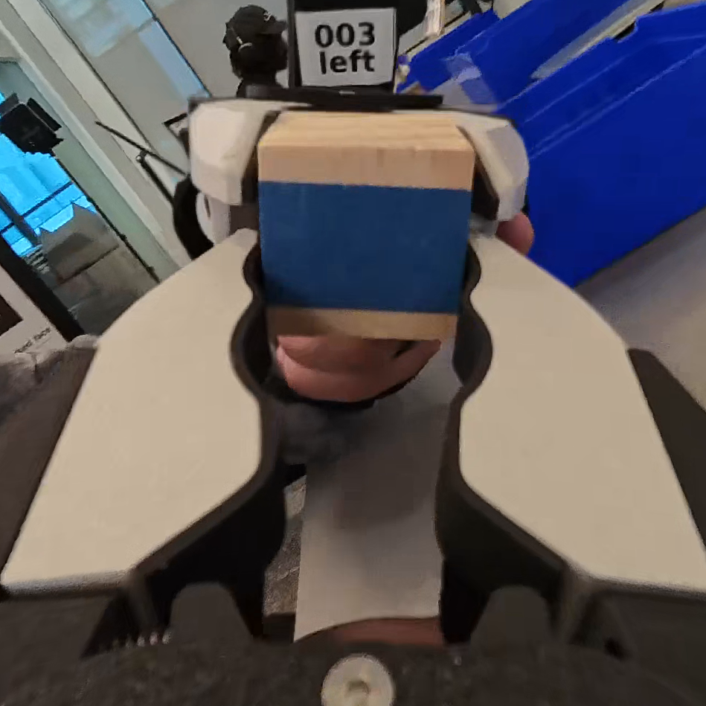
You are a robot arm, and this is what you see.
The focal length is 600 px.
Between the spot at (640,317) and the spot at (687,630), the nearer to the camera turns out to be the spot at (687,630).
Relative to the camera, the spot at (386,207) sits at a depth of 107 mm.
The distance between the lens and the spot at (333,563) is 348 mm.
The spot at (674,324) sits 332 mm from the camera.
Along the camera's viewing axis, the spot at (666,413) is 82 mm out.
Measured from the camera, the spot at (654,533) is 68 mm away.
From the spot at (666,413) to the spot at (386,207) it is 57 mm.
